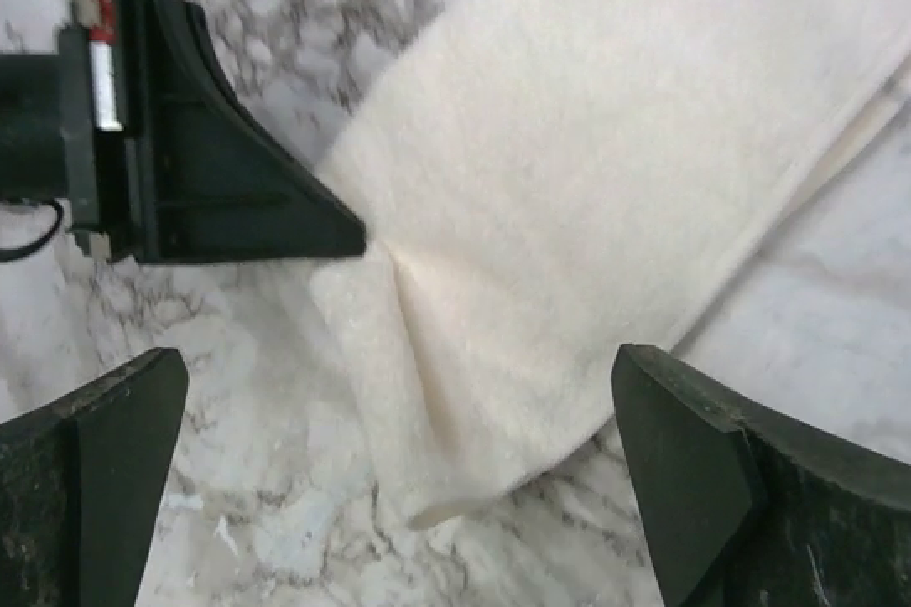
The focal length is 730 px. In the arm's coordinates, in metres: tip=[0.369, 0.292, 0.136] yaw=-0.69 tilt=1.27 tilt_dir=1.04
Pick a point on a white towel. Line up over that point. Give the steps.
White towel: at (712, 14)
Where the gripper would land: (557, 424)
Error right in the picture ≈ 0.068 m
Error up in the picture ≈ 0.130 m
Picture right, in the arm's axes = (cos(yaw), sin(yaw)) = (cos(-0.69), sin(-0.69)) = (0.771, -0.637)
Picture up, in the arm's axes = (-sin(yaw), cos(yaw)) = (0.637, 0.771)
Move = error right · picture right + error up · picture up = 0.068 · (0.771, -0.637) + 0.130 · (0.637, 0.771) = (0.135, 0.057) m
Target = tip + move = (0.369, 0.292) + (0.135, 0.057) = (0.504, 0.349) m
Distance to move = √(0.135² + 0.057²) = 0.147 m
Already lined up (within 0.02 m)? 0.147 ≥ 0.02, so no
